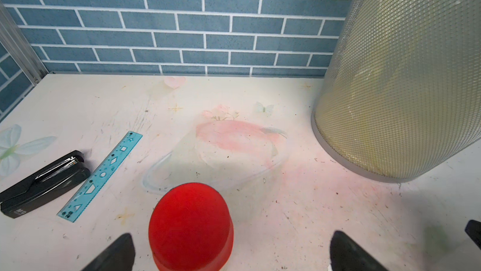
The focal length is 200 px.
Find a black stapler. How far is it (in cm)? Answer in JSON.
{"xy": [63, 173], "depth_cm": 29.1}
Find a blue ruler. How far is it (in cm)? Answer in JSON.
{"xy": [79, 202], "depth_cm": 29.1}
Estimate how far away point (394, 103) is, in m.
0.26
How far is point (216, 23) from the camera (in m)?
0.45
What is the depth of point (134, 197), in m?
0.30
